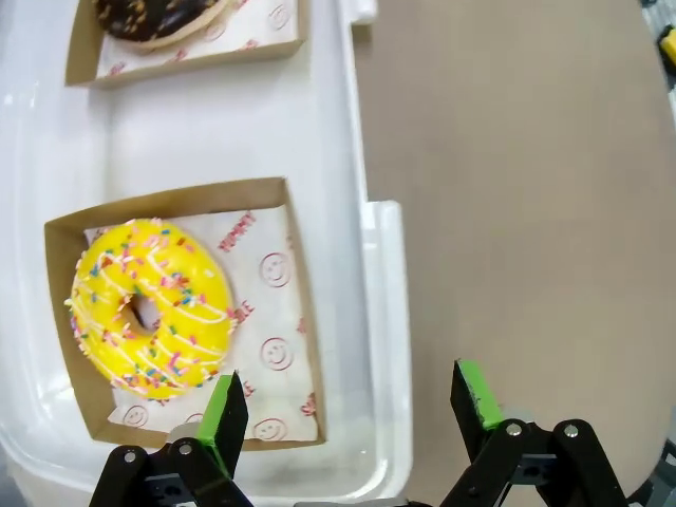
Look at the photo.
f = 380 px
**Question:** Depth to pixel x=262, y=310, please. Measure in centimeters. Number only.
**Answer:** 20

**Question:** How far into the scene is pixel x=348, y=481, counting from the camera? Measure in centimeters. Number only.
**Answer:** 19

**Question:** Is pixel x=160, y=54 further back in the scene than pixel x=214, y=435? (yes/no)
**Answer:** Yes.

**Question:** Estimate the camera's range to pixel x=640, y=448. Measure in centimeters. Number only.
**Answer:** 22

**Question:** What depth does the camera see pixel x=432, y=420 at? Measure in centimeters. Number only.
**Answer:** 21

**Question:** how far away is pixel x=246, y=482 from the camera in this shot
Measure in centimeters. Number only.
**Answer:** 20

